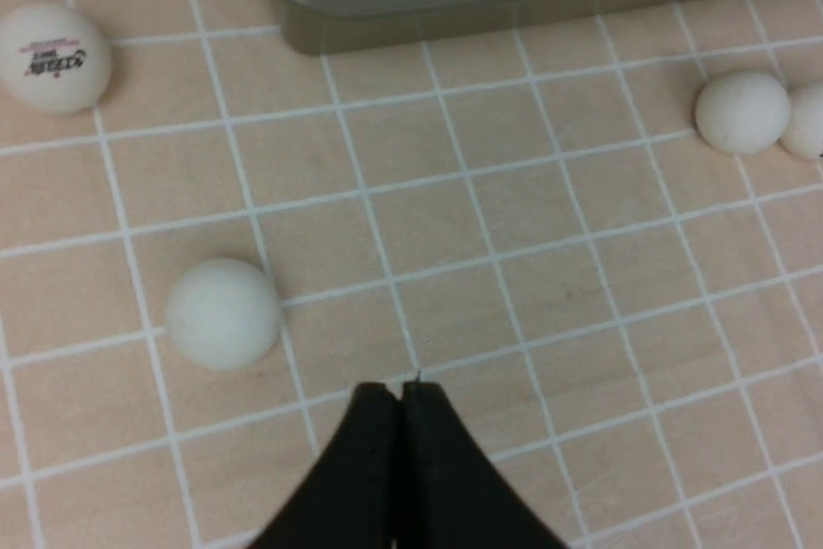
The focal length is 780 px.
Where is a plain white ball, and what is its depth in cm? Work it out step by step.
Position in the image: (225, 304)
Edges: (184, 355), (264, 275)
Span in the image = √((264 - 184)² + (355 - 275)²) = 113 px
True span ≈ 3.8 cm
Depth = focal length · true span / span in the image = 780 · 3.8 / 113 = 26.2 cm
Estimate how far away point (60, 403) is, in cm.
26.9
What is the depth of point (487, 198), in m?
0.341
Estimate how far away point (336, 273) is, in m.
0.311
